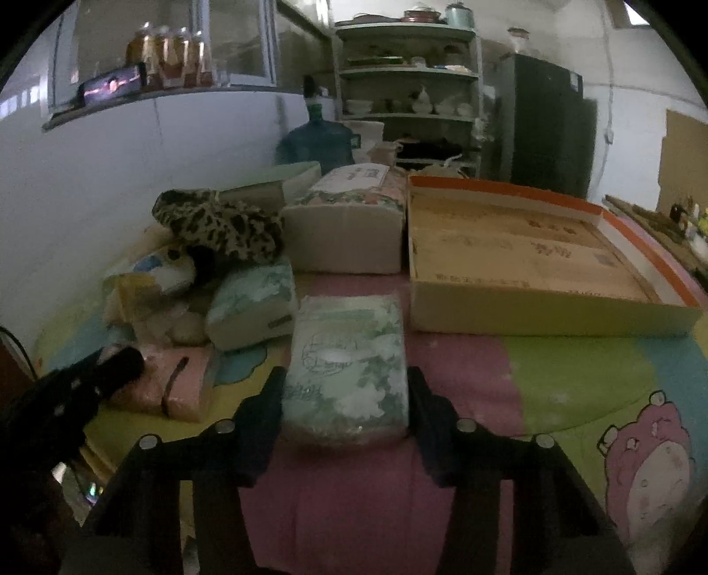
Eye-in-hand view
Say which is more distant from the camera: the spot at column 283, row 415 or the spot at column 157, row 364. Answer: The spot at column 157, row 364.
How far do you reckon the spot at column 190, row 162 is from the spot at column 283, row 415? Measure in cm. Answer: Approx. 62.2 centimeters.
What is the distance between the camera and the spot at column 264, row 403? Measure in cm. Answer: Approx. 8.8 centimeters.
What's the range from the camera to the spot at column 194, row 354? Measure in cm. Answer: Approx. 13.4 centimeters.
